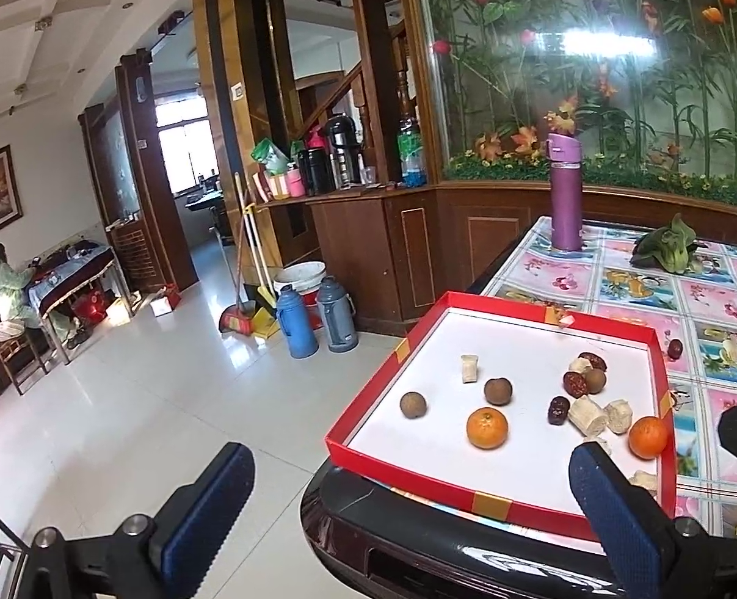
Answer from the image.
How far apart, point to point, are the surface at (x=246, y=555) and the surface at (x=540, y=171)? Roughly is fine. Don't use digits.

Six feet.

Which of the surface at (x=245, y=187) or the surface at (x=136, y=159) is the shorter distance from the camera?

The surface at (x=245, y=187).

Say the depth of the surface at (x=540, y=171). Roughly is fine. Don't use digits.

Four feet.

